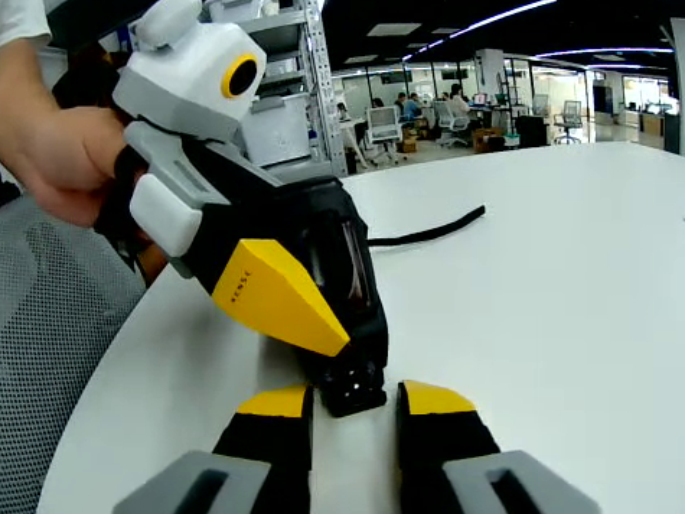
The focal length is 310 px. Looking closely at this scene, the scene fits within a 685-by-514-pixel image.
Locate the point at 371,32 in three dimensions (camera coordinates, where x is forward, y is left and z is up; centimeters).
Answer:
(415.3, -44.4, 379.2)

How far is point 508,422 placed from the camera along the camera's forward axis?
0.309 feet

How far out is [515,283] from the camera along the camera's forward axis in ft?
0.563

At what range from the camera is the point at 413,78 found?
4.859 m

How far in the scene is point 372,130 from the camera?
3.915 meters

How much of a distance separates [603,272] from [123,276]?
16.84 inches

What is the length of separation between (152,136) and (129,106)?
0.105 ft

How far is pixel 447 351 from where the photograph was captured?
5.46 inches

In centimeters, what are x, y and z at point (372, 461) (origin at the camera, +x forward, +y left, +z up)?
(9.6, -1.0, -7.7)

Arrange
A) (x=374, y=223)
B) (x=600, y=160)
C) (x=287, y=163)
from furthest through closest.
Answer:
(x=287, y=163) → (x=600, y=160) → (x=374, y=223)

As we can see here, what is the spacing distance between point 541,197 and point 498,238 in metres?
0.133

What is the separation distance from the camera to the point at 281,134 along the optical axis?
3.555ft

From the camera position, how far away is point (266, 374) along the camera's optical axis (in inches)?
5.85

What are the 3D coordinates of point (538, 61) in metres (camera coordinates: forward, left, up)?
(4.153, -3.818, 3.806)

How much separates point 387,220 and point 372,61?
5.675 meters

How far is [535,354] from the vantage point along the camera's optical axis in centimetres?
12.0

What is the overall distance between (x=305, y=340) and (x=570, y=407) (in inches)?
4.34

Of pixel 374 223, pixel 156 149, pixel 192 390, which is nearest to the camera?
pixel 156 149

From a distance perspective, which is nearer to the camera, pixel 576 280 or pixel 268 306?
pixel 268 306

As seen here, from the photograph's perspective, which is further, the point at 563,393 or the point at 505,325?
the point at 505,325

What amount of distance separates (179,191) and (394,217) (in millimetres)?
248

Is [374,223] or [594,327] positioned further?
[374,223]

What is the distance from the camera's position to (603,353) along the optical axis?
0.103 m
